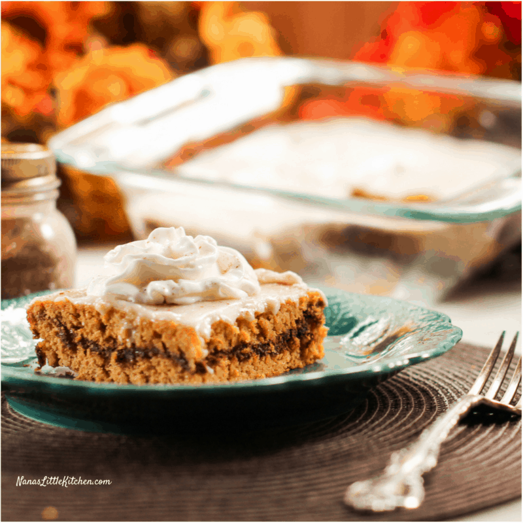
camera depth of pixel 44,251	0.448m
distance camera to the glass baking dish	0.578m
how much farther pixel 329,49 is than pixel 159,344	0.406m
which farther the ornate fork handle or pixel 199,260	pixel 199,260
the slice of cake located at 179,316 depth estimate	0.335m
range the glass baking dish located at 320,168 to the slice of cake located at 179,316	0.260m
